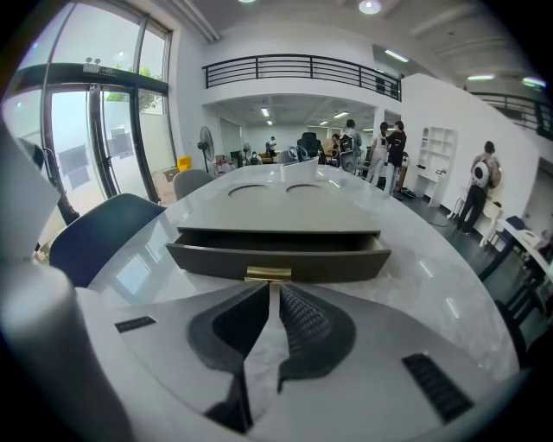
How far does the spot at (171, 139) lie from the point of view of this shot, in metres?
2.20 m
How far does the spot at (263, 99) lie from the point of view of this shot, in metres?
3.15 m
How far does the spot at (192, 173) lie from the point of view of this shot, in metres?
0.58 m
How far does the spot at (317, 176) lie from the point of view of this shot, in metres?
0.52 m
